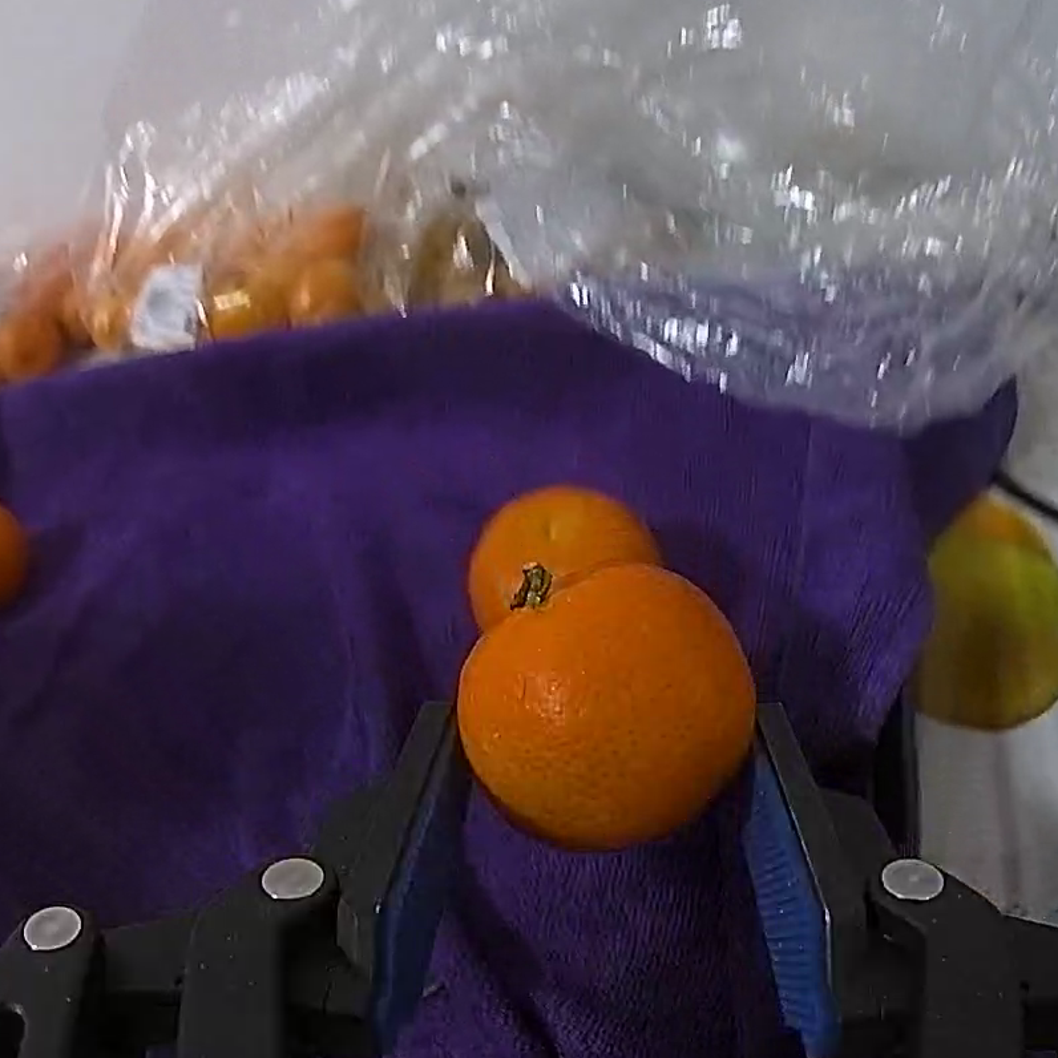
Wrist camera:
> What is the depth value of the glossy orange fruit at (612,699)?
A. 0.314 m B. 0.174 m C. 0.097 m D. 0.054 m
C. 0.097 m
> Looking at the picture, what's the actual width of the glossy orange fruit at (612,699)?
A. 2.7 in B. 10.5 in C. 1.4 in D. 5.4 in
C. 1.4 in
